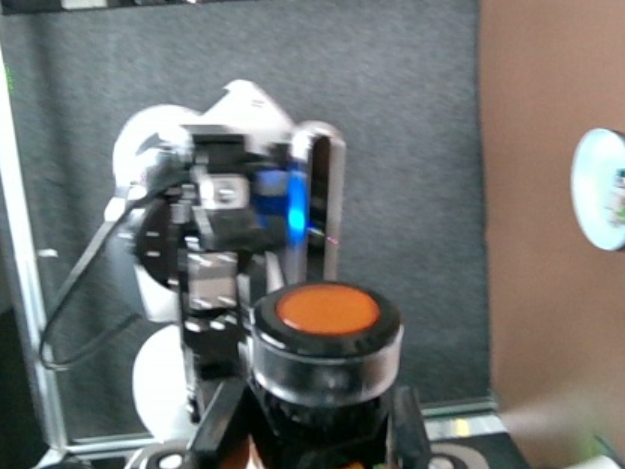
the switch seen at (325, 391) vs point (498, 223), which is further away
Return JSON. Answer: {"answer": "point (498, 223)"}
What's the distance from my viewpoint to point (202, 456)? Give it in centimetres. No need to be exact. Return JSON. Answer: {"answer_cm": 13}
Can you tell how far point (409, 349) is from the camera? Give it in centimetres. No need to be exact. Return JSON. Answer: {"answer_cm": 162}
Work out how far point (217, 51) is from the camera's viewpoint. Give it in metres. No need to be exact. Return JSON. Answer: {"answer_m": 1.48}
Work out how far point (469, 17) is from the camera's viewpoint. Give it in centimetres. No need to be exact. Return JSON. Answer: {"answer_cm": 144}
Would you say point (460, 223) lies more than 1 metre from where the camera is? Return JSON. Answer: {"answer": true}
